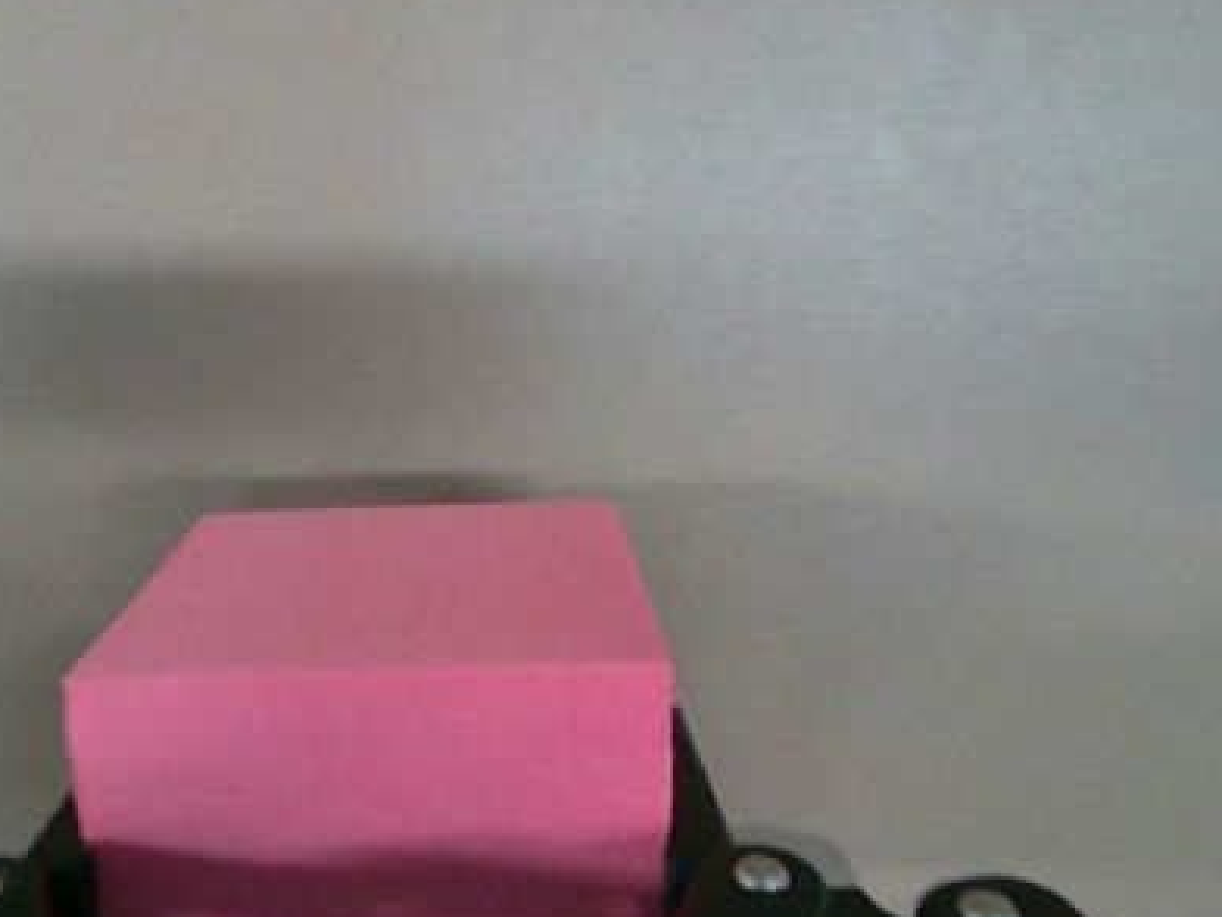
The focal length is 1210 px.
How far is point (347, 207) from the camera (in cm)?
21.6
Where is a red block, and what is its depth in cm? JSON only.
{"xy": [369, 737], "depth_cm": 11.8}
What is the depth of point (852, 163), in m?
0.213
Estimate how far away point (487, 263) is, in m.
0.216
